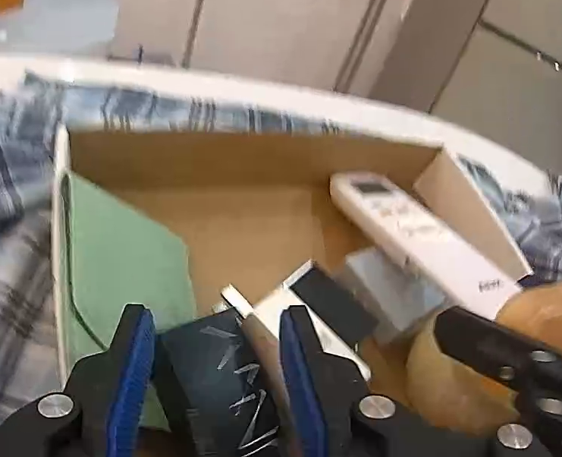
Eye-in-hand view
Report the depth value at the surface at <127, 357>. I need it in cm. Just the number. 9.5
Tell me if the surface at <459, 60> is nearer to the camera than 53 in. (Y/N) Y
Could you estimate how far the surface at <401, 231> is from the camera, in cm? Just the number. 22.6
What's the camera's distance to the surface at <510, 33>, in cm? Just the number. 98.9
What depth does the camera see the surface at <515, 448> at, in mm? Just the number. 69
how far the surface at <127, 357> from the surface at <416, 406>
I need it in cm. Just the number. 15.4
